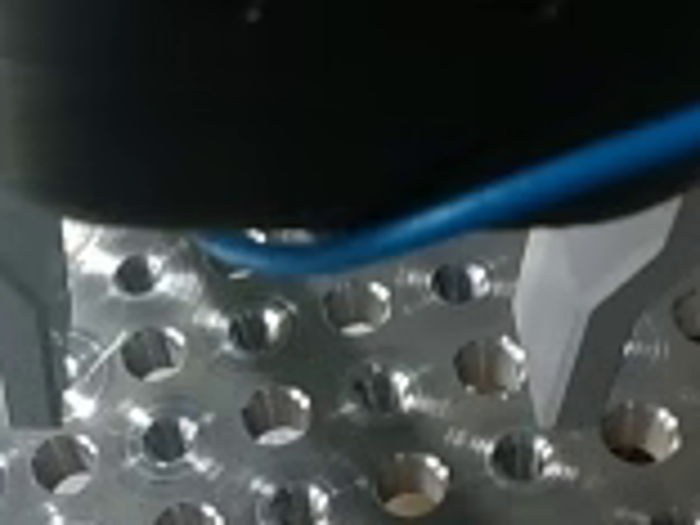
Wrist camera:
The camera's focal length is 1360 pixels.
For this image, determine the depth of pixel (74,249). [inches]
About 7.7 in.

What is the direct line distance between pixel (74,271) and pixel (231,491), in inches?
About 1.7 in.

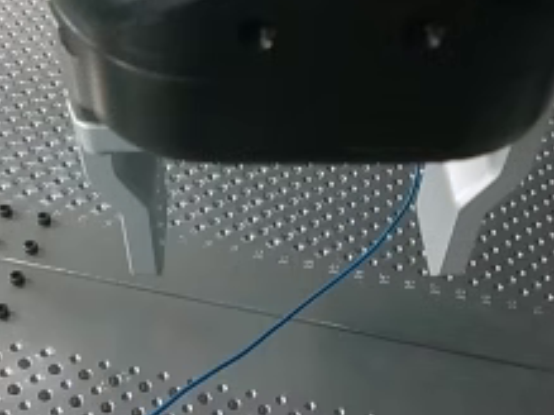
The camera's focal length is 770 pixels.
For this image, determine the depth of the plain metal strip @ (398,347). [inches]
About 21.9 in.

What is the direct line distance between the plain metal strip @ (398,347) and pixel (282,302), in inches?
About 3.5 in.

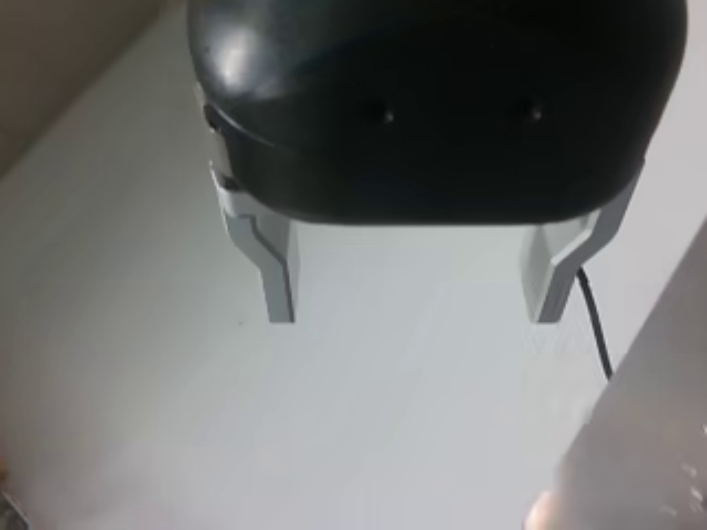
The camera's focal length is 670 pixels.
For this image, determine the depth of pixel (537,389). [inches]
About 41.5 in.

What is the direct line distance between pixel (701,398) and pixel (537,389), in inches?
About 30.4 in.

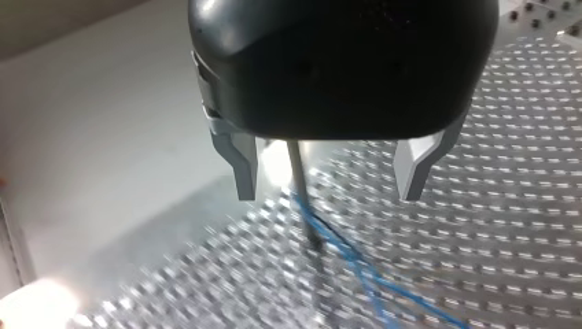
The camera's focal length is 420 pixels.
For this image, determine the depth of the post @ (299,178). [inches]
About 10.9 in.

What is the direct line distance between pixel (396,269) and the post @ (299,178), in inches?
About 4.1 in.

